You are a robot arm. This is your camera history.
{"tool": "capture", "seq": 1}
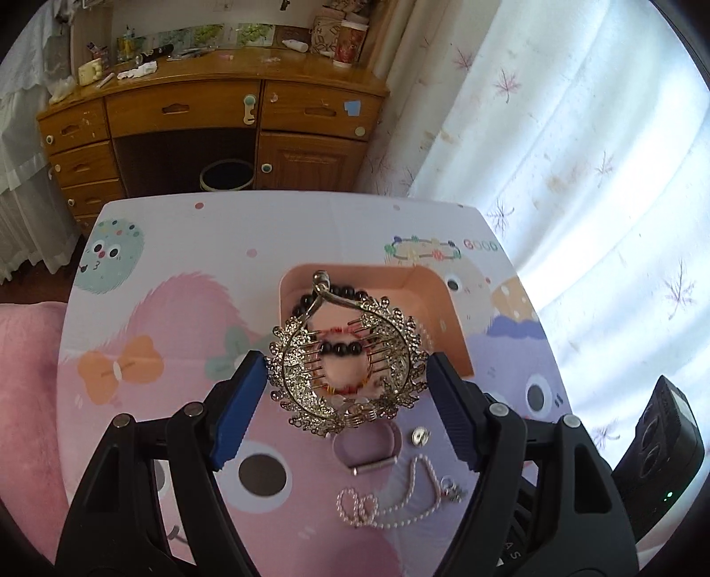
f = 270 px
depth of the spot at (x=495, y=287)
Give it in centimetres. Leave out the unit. 38.5
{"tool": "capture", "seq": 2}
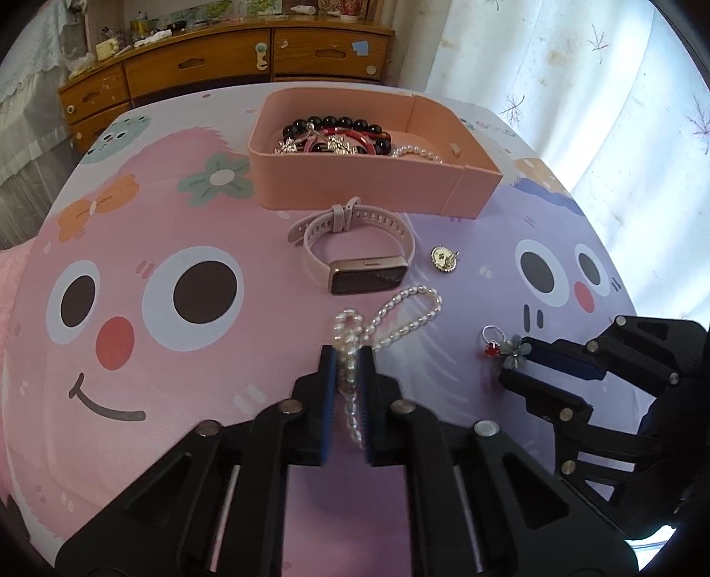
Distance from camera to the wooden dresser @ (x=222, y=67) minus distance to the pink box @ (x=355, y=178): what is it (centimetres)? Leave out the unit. 39.6
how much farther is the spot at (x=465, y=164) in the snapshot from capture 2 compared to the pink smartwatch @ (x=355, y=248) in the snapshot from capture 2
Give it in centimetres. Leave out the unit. 3.6
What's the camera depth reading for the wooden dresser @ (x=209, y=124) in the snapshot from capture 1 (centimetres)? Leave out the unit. 61.2
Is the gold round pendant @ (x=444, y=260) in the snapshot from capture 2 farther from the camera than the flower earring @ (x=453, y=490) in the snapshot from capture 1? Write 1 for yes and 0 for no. 0
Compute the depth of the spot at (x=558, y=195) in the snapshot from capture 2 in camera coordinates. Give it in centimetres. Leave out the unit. 27.3
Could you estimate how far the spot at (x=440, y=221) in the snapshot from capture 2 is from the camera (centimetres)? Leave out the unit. 20.1
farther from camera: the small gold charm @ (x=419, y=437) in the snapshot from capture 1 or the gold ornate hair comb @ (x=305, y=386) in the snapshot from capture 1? small gold charm
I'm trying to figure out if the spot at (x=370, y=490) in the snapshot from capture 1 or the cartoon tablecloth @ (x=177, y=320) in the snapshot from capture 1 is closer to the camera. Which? spot at (x=370, y=490) in the snapshot from capture 1
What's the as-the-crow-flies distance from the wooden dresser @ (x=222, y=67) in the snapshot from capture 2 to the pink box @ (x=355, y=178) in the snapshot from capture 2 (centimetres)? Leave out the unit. 78.5
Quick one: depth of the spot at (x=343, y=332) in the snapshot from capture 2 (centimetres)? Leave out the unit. 14.3
